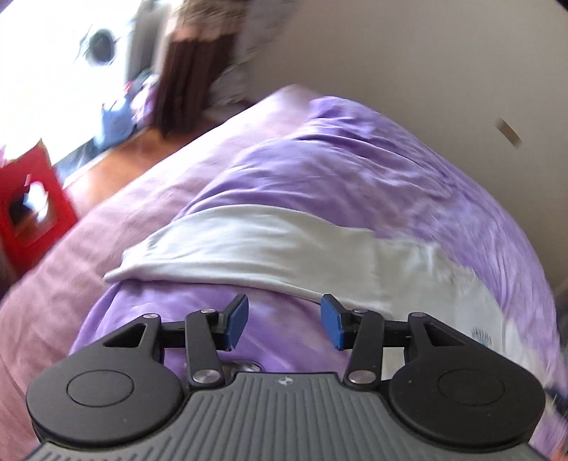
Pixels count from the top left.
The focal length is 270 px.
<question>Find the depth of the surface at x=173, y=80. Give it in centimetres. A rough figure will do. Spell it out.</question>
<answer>One hundred sixteen centimetres.</answer>
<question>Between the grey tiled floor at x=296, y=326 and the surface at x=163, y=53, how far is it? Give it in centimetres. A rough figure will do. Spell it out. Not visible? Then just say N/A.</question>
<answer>N/A</answer>
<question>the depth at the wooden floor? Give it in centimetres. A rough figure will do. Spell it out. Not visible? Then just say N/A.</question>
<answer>One hundred twenty-one centimetres.</answer>
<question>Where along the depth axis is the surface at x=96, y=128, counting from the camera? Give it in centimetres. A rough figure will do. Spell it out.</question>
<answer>One hundred sixteen centimetres.</answer>
